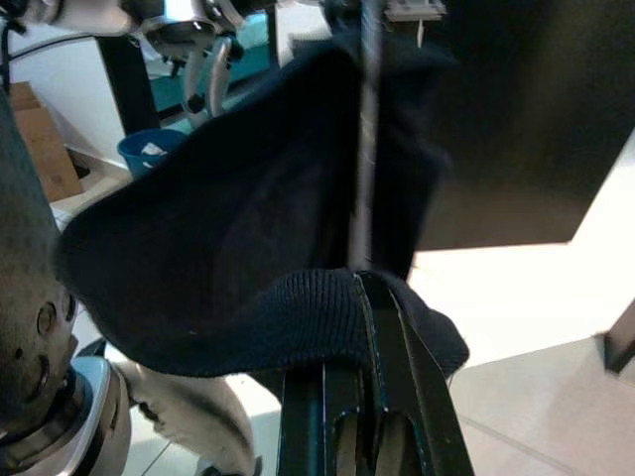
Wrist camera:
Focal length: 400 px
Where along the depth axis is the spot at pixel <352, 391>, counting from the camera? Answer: About 6.6 cm.
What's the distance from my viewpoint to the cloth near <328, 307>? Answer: About 7.6 cm.
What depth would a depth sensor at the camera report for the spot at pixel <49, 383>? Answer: About 25.5 cm.
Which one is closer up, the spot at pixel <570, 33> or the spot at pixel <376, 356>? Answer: The spot at pixel <376, 356>.
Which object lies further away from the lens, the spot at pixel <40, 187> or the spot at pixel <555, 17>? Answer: The spot at pixel <555, 17>.
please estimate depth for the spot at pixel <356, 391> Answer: About 6.6 cm.
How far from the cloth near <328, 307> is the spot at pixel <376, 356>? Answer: About 1.3 cm.
